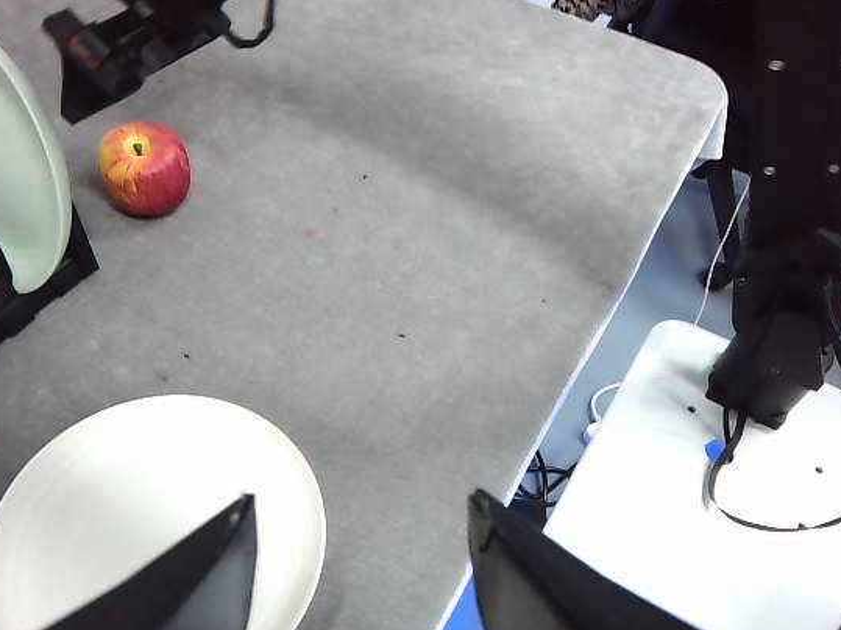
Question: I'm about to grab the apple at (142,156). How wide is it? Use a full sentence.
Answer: Measured across, the apple at (142,156) comes to 0.070 m.

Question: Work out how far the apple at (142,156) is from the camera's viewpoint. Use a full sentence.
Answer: The depth at the apple at (142,156) is 0.567 m.

